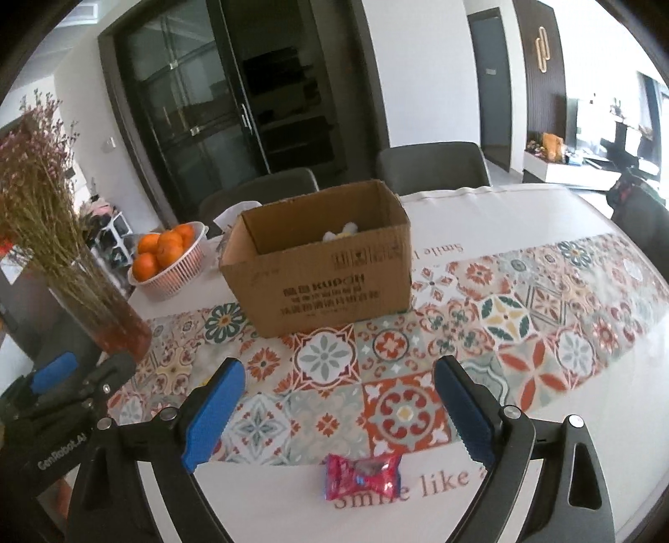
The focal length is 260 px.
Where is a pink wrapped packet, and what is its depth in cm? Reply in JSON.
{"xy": [362, 476], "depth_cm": 20.4}
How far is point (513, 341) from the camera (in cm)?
29.8
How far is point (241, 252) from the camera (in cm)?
37.2
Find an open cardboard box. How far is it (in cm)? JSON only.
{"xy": [322, 275], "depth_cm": 31.0}
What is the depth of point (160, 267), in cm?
49.7
